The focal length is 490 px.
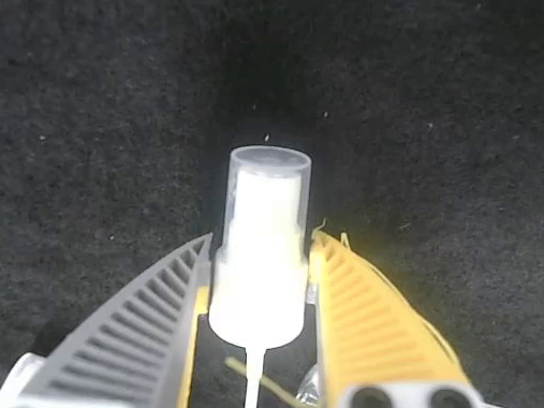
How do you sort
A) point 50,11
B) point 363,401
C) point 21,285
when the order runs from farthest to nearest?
point 21,285 → point 50,11 → point 363,401

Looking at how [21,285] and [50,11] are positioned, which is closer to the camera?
[50,11]

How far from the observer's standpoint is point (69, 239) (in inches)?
5.10

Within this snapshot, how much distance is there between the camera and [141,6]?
4.16 inches

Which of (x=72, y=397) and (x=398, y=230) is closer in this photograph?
(x=72, y=397)

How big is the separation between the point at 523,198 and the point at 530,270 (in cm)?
2.1

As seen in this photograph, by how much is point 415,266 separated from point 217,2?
0.08m

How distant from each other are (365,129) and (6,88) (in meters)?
0.09

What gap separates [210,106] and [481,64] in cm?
6.3

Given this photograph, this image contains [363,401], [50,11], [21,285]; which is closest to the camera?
[363,401]

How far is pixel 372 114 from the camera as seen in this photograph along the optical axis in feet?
0.37

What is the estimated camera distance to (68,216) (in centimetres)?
12.7

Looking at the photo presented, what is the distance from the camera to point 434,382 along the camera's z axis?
0.273ft

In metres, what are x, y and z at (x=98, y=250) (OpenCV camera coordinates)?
(-0.046, 0.012, 0.130)

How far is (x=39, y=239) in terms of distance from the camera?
13.0 cm

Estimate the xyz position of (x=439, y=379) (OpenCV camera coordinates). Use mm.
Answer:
(28, 30, 84)

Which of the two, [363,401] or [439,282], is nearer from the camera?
[363,401]

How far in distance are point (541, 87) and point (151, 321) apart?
0.329 ft

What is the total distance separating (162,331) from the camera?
0.320ft

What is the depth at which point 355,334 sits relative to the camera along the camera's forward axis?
98mm

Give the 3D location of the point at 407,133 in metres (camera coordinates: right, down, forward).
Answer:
(0.032, -0.017, 0.115)

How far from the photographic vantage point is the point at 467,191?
120 mm

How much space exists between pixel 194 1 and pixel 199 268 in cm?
6.0
